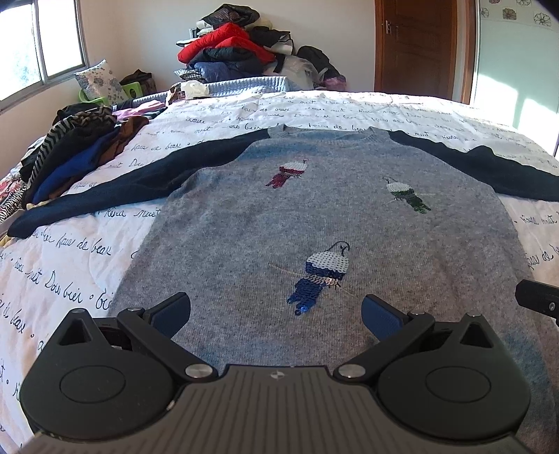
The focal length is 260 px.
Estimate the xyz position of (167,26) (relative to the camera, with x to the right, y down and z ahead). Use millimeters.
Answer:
(-1094, -2097, 1833)

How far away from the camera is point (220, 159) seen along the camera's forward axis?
362 millimetres

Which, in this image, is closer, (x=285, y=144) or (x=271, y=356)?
(x=271, y=356)

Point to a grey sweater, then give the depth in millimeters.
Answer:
[279,216], 259 millimeters

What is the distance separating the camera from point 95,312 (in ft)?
0.616

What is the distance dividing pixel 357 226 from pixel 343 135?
0.219 m

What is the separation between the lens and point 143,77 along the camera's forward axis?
82.57 inches

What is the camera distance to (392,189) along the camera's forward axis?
0.286m

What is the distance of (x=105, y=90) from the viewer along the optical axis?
1619 millimetres

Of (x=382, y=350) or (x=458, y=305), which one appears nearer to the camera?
(x=382, y=350)

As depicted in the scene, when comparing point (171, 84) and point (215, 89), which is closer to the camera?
point (215, 89)

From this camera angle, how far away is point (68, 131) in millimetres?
399

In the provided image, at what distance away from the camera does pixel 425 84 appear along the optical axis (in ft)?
6.583

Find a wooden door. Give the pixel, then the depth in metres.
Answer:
(416, 45), 1.748 metres

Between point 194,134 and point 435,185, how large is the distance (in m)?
0.432

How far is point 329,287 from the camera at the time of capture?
0.640 ft

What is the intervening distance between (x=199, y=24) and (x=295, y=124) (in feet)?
6.646

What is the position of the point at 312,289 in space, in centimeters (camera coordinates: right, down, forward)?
(2.8, 4.3, 19.5)

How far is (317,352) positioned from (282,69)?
2096 mm
